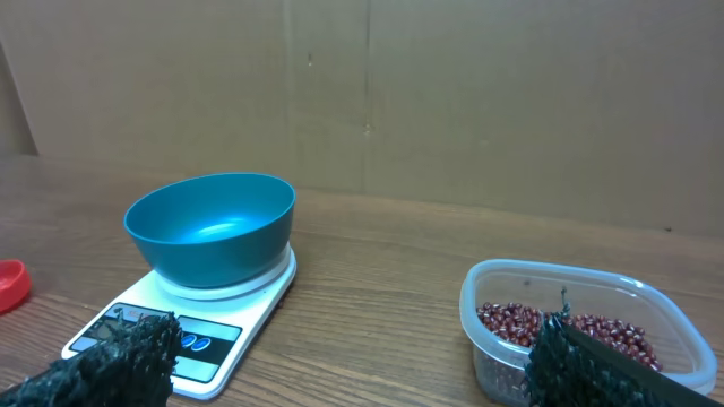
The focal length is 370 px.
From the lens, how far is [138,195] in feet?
2.158

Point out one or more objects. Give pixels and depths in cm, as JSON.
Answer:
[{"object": "bowl", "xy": [212, 227], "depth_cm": 44.8}]

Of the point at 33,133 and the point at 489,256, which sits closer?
the point at 489,256

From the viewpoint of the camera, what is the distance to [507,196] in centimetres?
59.5

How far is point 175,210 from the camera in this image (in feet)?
1.386

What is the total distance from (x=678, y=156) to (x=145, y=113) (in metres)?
0.910

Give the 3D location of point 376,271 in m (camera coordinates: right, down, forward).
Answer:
(0.021, 0.085, 0.444)

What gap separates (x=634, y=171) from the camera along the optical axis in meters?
0.530

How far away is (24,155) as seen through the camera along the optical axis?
86.6cm

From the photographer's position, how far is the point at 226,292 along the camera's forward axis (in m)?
0.351

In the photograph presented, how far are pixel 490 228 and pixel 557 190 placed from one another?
13.0 centimetres

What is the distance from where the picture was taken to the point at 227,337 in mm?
320

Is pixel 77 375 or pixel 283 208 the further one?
pixel 283 208

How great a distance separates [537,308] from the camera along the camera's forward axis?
0.332 m

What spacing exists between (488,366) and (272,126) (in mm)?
536

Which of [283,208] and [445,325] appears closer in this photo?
[445,325]

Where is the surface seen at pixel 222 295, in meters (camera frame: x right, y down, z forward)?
(-0.130, 0.090, 0.349)

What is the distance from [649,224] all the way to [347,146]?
0.487 metres
